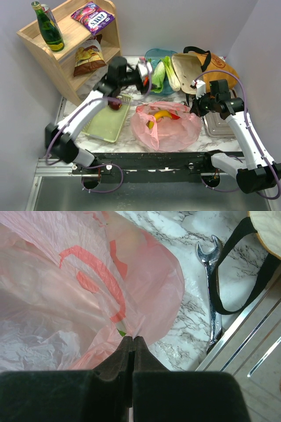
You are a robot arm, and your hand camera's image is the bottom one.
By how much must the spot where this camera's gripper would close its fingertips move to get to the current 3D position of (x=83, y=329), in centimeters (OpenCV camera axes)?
(-9.8, 0.3, 15.7)

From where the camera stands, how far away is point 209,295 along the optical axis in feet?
1.01

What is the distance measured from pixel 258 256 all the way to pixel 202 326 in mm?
150

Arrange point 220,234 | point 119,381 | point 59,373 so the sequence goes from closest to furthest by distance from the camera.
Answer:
1. point 59,373
2. point 119,381
3. point 220,234

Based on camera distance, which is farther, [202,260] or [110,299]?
[202,260]

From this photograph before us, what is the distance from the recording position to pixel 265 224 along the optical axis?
201mm

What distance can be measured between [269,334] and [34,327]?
0.41m

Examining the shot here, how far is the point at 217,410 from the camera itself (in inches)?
1.15

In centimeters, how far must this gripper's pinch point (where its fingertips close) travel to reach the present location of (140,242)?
17.5

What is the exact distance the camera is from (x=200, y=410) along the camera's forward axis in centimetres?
2.9

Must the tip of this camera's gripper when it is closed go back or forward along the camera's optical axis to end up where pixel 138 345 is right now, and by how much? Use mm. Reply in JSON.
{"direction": "back", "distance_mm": 33}

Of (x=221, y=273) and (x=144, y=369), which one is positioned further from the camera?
(x=221, y=273)

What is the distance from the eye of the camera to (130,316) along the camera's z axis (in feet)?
0.47

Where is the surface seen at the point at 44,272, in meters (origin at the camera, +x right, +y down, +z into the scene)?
(-0.182, -0.084, 0.320)

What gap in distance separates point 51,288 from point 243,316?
352 millimetres

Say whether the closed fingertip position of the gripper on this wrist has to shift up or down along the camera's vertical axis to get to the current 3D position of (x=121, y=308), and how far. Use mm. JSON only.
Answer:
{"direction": "up", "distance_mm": 27}

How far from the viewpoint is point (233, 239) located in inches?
8.63

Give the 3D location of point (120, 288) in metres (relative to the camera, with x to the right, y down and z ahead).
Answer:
(-0.017, -0.024, 0.141)

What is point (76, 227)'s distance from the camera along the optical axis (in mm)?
137

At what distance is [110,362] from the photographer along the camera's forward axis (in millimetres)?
89

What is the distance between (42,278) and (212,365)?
358mm

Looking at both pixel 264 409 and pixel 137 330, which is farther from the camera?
pixel 264 409

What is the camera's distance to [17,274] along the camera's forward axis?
1.017 ft

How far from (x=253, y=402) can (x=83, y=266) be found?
376mm

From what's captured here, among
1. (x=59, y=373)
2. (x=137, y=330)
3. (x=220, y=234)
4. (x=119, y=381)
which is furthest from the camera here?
(x=220, y=234)

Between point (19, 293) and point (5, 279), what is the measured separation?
32 mm

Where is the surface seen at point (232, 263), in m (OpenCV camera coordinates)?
(0.157, -0.093, 0.294)
